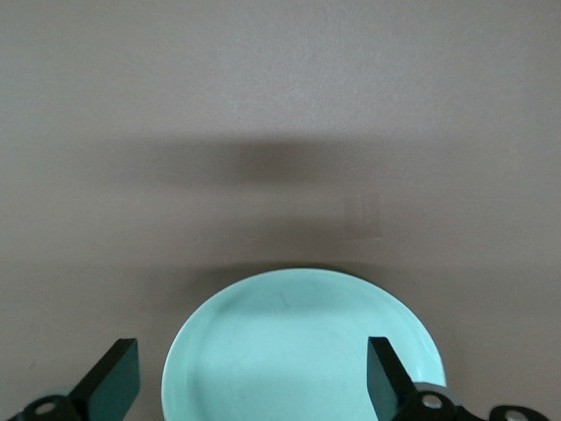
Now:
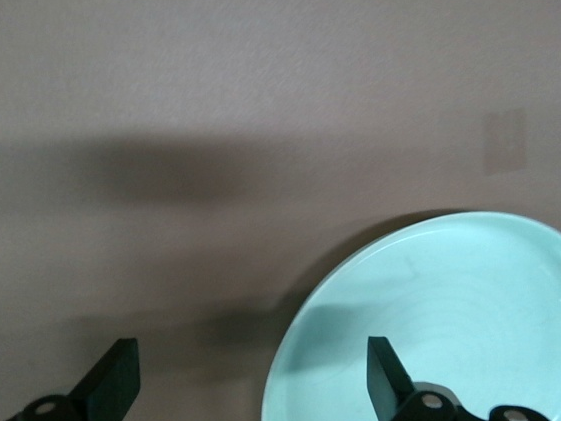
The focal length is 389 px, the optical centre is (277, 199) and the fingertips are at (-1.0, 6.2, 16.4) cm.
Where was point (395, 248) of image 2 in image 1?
[273, 283]
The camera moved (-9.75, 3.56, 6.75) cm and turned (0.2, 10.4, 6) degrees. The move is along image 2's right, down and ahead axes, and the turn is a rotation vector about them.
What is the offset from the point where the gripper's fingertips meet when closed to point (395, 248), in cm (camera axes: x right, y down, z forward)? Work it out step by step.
Match in image 1: (273, 283)
Lens distortion: small
Corrected for the turn = (273, 283) rotated by (-0.2, -10.4, -6) degrees = (211, 290)
Parallax in x = 211 - 395 = -184 px
Pixels from centre = 211 - 277 = -66 px
Depth = (focal length * move right - pixels from centre * move ahead) / parallax = (389 * (-9.75) - (-66) * 6.75) / (-184) = (-3792.75 - (-445.5)) / (-184) = -3347.25 / (-184) = 18.2 cm
Right of the camera = (x - centre x) * depth / focal length = (395 - 277) * 18.2 / 389 = 5.5 cm
Down from the camera = (y - centre y) * depth / focal length = (248 - 199) * 18.2 / 389 = 2.3 cm
Offset = (right, down, depth) - fingertips = (5.5, 2.3, 18.2) - (-1.0, 6.2, 16.4) = (6.5, -3.9, 1.8) cm
Would the fingertips close on that exact spot? no
